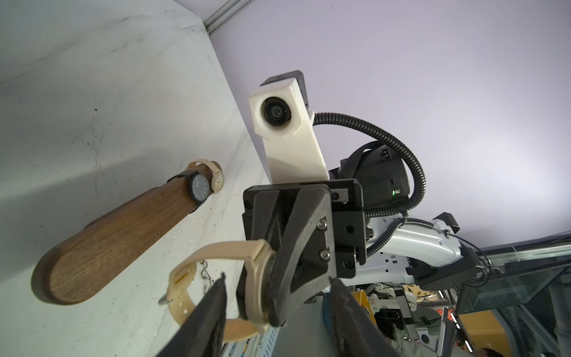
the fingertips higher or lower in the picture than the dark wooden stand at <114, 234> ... lower
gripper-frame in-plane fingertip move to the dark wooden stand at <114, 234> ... 16.3 cm left, 4.8 cm down
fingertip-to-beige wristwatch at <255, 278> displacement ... 1.2 cm left, 0.9 cm up, 0.1 cm back
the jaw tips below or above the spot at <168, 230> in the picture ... below
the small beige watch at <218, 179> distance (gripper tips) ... 27.6 cm
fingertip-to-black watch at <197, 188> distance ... 24.2 cm
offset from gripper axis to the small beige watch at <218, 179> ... 10.7 cm left, 7.3 cm down
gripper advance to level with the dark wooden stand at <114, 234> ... 8.8 cm
